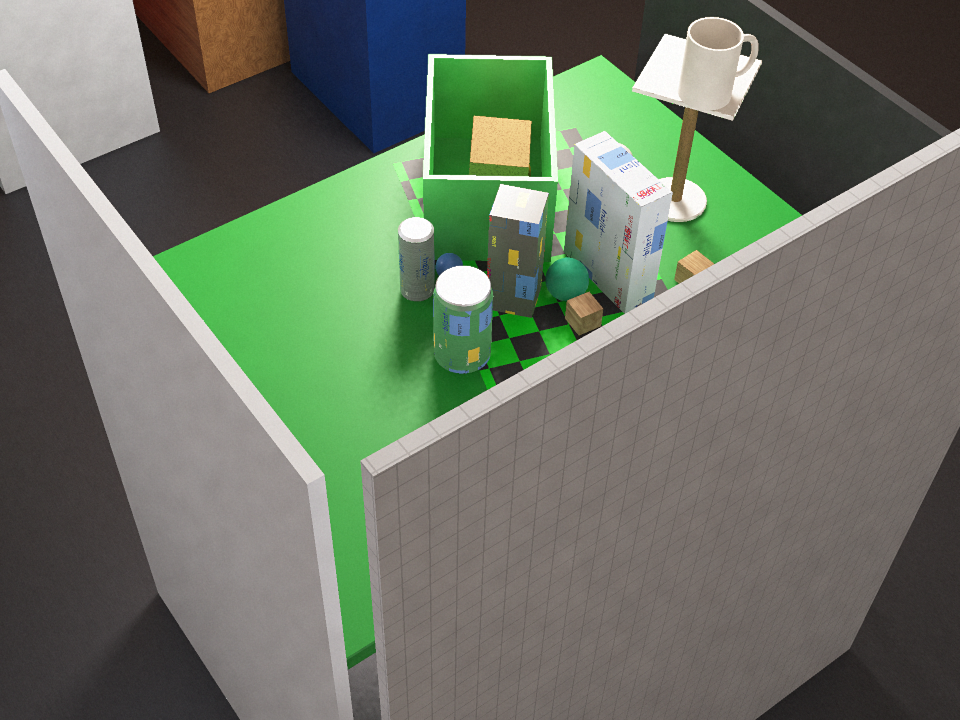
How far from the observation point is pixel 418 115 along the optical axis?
3600 millimetres

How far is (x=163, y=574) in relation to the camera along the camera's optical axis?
2501 millimetres

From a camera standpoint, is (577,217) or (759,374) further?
(577,217)

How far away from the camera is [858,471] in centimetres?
191.7

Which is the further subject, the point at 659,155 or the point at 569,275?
the point at 659,155

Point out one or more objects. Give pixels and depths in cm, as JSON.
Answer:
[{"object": "box", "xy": [616, 220], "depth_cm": 190.8}, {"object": "can", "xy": [416, 259], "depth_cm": 193.8}]

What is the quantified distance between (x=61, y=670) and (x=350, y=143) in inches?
65.27

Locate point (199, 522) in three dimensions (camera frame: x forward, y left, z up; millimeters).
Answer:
(1908, 408, -236)

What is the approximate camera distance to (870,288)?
149.5cm

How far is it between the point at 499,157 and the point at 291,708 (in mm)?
899

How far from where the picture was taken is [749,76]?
6.472 feet

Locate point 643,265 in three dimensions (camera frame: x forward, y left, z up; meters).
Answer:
(1.942, -0.242, 0.140)

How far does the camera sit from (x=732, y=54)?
1851 mm

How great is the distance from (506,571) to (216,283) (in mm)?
846

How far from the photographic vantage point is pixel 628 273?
1943mm

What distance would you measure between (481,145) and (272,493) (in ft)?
2.693

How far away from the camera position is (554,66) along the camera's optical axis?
152.03 inches

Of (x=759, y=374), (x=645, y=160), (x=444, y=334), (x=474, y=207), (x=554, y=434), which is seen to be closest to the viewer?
(x=554, y=434)
